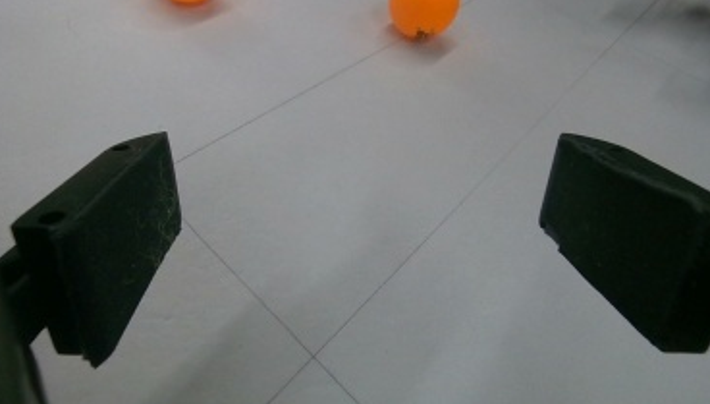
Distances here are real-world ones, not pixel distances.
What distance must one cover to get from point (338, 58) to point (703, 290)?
19.5 centimetres

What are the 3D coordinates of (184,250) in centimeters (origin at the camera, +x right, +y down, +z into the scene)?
(-5.9, 1.7, 14.3)

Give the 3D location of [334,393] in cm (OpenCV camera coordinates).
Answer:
(-0.6, 5.6, 12.5)

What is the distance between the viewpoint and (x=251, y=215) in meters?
0.156

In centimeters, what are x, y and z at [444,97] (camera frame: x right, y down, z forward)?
(4.7, -5.5, 22.2)

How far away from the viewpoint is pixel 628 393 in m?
0.142

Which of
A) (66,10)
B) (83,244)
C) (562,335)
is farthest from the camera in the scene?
(66,10)

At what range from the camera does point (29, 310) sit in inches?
2.35

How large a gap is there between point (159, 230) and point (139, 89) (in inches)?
5.10

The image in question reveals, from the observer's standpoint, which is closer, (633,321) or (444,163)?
(633,321)

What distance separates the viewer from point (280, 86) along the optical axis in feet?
0.670

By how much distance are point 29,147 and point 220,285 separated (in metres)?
0.097

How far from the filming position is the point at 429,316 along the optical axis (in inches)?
5.73

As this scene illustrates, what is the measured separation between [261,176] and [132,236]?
9.4 centimetres

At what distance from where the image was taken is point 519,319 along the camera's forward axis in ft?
0.496

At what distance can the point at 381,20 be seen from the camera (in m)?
0.259

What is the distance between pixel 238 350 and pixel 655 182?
0.113 metres

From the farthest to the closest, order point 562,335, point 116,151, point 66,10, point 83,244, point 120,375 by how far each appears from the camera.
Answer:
point 66,10, point 562,335, point 120,375, point 116,151, point 83,244

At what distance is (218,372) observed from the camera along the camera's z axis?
0.122 meters

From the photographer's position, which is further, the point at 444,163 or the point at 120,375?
the point at 444,163

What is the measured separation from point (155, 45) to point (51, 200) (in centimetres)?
17.1

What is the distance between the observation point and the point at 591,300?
6.36 inches

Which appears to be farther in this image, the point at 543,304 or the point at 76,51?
the point at 76,51
